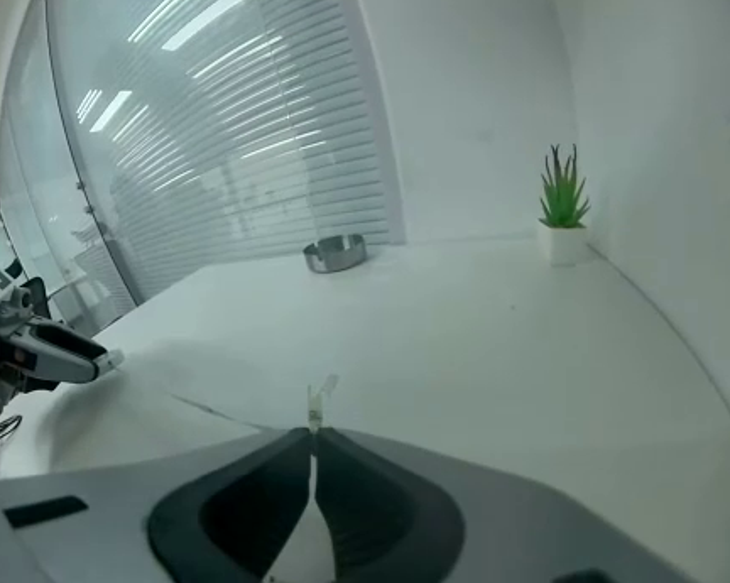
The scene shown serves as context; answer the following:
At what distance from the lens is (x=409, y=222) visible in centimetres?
43.1

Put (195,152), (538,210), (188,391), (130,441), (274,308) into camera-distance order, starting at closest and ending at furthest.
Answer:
(130,441) → (188,391) → (274,308) → (538,210) → (195,152)

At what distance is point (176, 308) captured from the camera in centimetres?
36.6

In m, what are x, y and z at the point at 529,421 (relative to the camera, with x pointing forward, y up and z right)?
(0.132, -0.074, 0.100)

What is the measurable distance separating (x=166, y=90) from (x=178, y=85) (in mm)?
42

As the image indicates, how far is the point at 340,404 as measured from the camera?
16.4 centimetres

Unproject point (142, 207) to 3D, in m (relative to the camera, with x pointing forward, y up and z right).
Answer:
(0.548, 0.263, -0.631)

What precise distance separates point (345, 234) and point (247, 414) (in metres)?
0.381

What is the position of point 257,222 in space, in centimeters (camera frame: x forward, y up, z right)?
(50.9, 15.5, -22.8)

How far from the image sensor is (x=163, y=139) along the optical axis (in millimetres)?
438

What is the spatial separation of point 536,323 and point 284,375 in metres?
0.221

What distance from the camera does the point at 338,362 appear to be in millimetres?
204

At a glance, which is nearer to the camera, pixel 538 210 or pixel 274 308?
pixel 274 308

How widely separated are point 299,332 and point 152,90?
673 mm

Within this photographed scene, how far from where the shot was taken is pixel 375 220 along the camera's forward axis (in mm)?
454

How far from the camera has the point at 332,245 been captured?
0.457 m

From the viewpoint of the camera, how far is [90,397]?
6.72 inches

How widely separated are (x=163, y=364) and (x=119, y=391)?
60 millimetres

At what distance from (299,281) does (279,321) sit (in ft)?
0.373

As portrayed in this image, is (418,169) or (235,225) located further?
(235,225)

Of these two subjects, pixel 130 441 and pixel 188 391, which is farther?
pixel 188 391

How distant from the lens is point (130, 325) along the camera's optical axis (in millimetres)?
332

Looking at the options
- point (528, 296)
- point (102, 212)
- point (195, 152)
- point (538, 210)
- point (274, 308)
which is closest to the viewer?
point (528, 296)
